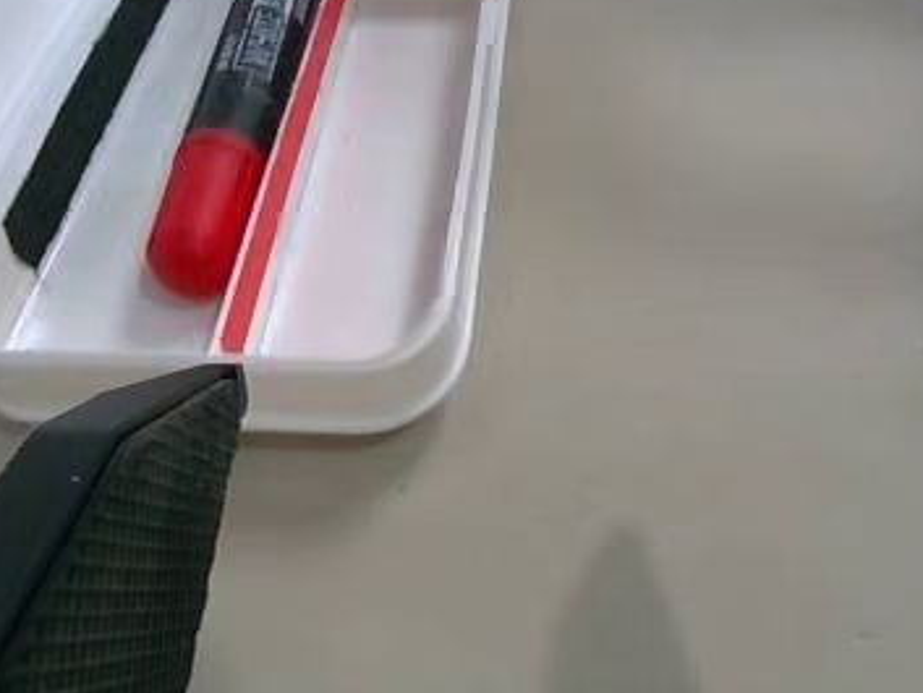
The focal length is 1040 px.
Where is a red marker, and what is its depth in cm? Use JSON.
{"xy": [223, 152], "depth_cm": 18.1}
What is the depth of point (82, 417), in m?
0.082
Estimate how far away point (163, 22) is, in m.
0.229
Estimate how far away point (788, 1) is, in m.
0.248
